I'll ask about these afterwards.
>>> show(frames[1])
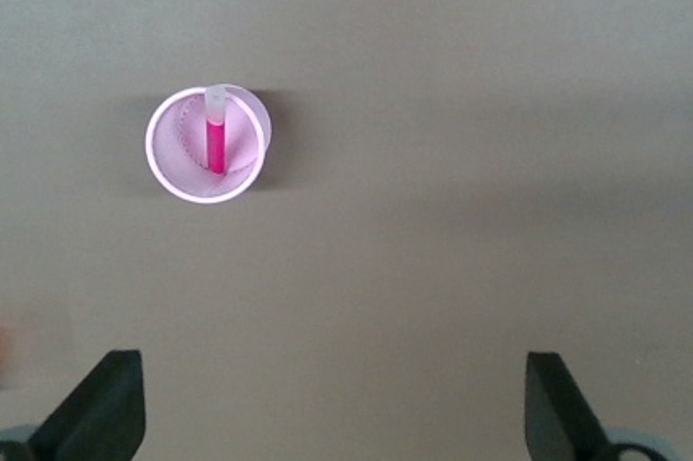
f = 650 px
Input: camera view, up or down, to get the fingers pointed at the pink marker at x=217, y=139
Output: Up.
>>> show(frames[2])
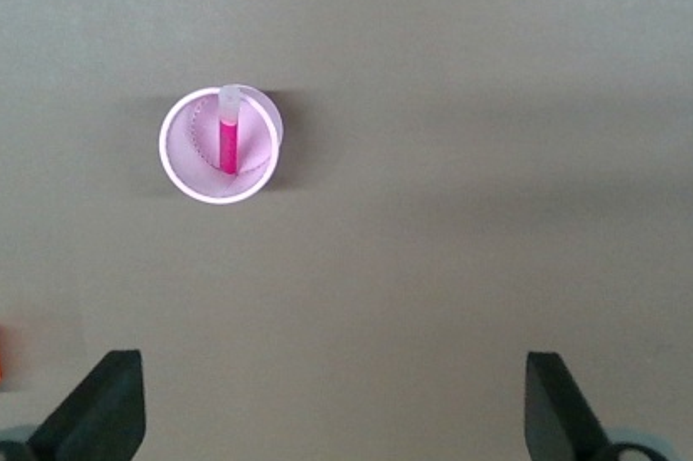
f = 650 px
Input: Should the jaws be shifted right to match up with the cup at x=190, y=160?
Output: No.
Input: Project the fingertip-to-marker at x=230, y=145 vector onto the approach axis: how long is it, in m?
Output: 0.38 m.
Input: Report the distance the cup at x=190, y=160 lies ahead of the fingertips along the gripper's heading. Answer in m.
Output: 0.39 m.
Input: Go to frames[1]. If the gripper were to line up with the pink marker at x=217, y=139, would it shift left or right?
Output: Left.
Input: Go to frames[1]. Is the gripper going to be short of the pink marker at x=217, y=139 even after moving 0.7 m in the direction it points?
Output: No.
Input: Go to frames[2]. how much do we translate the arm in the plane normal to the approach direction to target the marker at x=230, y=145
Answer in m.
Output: 0.11 m left / 0.03 m up.
